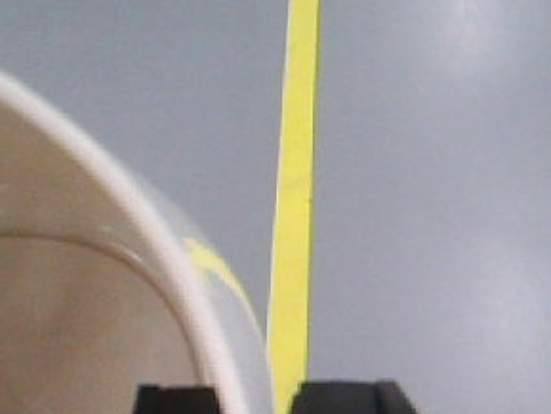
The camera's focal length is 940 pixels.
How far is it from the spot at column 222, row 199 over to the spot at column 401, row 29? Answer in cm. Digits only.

52.5

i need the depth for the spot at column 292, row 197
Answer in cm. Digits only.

146.7

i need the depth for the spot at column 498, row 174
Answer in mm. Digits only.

1509

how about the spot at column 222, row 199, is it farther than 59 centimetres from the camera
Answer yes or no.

yes

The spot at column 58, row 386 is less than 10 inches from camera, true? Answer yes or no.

yes

